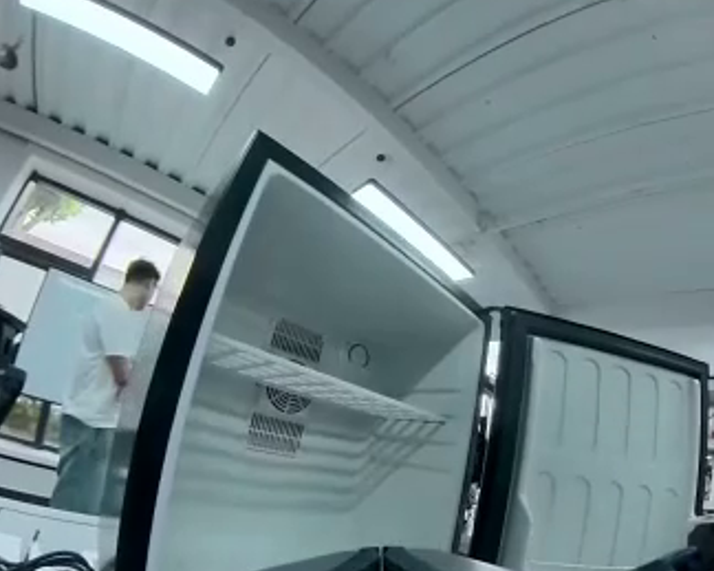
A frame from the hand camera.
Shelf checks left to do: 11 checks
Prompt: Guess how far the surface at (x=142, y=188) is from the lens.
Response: I'd say 282.7 centimeters.

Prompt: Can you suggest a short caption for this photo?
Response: Open, empty mini fridge indoors

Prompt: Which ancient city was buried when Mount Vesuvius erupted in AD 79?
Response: Pompeii

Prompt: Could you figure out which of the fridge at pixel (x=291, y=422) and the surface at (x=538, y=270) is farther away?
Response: Looks like the surface at (x=538, y=270).

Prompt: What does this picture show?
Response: It shows a tilted view of an open, empty fridge with a wire shelf, while a person in a white shirt stands in the background near a window.

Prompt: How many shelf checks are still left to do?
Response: There are 11 checks left to do.

